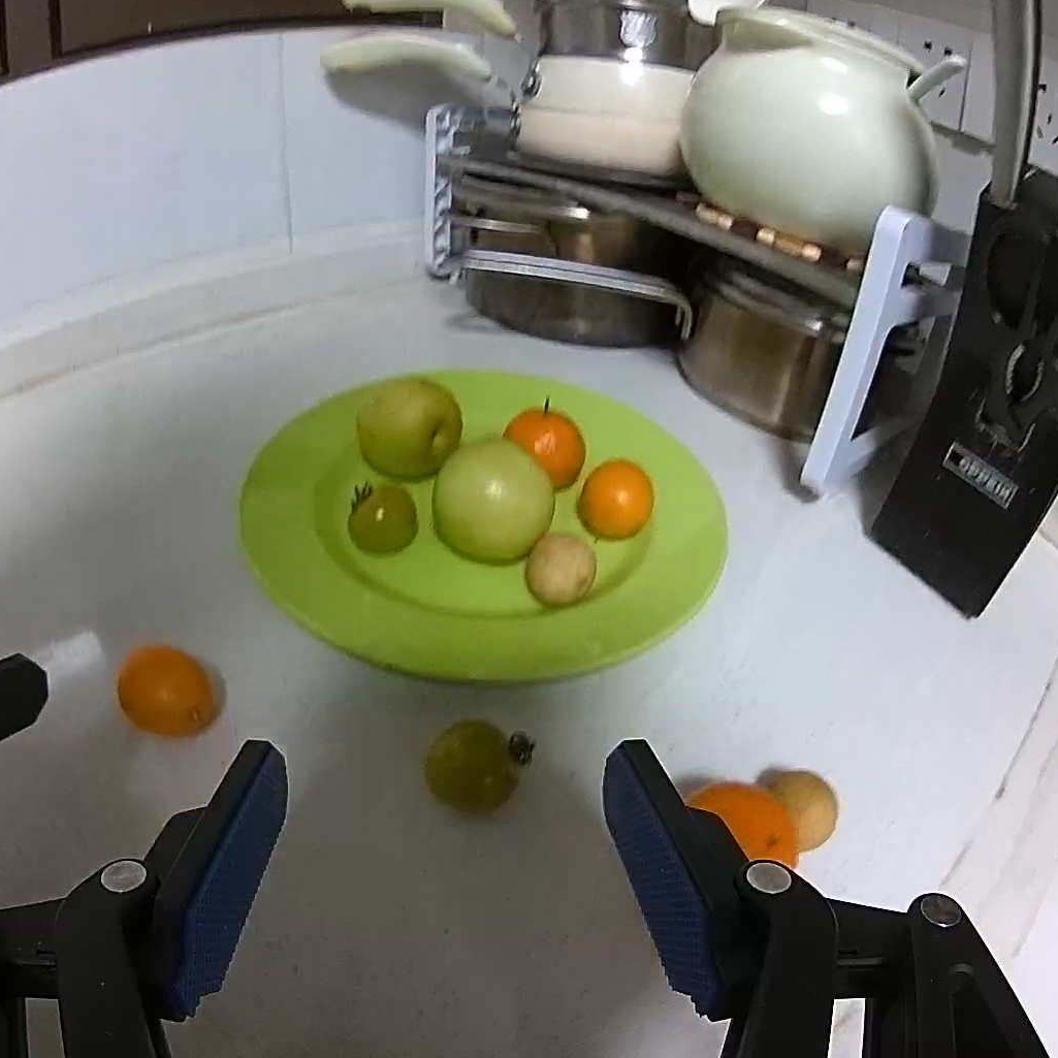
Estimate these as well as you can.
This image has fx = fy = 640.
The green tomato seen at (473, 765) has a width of 1 in.
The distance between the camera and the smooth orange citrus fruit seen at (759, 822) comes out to 6 in.
